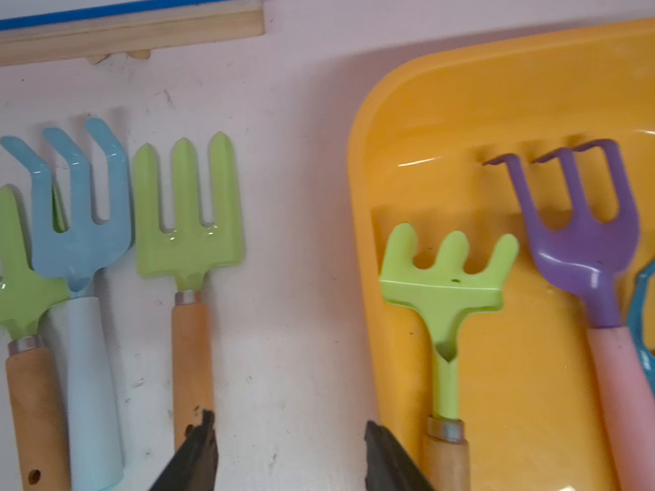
When the gripper slides sideways to push the wooden handle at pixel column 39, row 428, which side of the gripper leads, right or left, from the camera's view?
left
After mirroring the image top-to-bottom, is the wooden handle on the right or left side?
left
